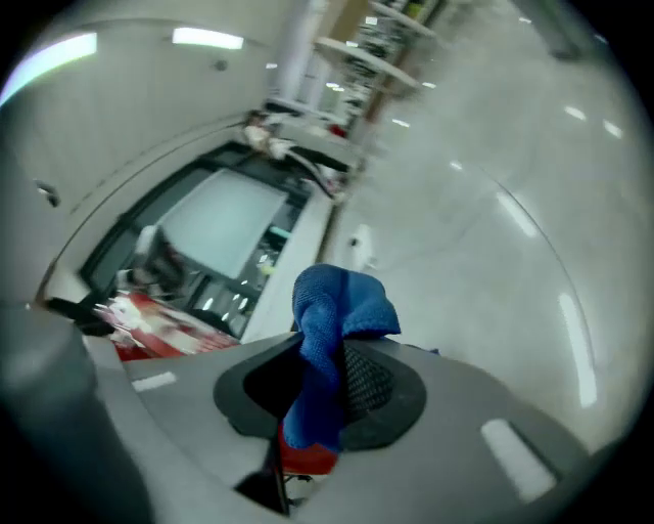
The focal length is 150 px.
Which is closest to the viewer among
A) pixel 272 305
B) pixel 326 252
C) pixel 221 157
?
pixel 272 305

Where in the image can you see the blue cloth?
(337, 306)

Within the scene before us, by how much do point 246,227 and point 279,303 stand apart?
1123mm

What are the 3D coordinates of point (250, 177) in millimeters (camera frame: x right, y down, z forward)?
(-1164, -1274, 2151)

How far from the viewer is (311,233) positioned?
5.274 feet

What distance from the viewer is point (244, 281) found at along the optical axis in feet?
4.716

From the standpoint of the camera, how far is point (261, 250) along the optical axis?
66.59 inches

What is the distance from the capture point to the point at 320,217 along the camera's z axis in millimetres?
1790

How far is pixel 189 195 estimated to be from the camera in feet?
5.407

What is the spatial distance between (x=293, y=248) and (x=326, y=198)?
0.997 m

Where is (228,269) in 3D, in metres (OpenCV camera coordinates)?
(-0.983, 0.116, 1.433)

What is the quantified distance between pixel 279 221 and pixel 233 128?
248.1 cm

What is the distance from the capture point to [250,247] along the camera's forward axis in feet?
5.440

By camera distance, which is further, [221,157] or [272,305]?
[221,157]

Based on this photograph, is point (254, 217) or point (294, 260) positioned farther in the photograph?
point (254, 217)

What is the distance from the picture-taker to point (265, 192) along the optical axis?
215.8cm

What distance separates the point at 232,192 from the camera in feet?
6.338

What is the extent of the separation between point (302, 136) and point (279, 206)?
1.352 m
